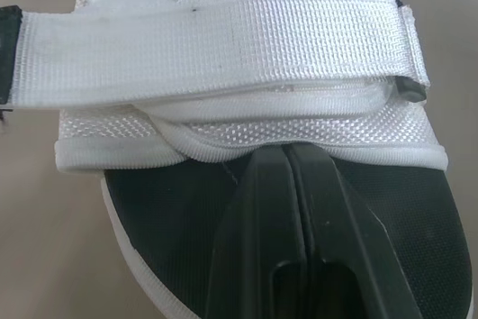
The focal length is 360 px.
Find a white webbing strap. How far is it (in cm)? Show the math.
Position in the image: (144, 49)
Endpoints: (16, 57), (414, 32)
Apparent span = sqrt((414 - 16)^2 + (57 - 32)^2) = 399 px
Real span ≈ 10.5 cm
Distance from the camera = focal length * real span / apparent span = 360 * 10.5 / 399 = 9.5 cm
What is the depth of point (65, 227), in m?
0.100
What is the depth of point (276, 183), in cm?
6.9
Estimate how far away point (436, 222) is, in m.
0.095
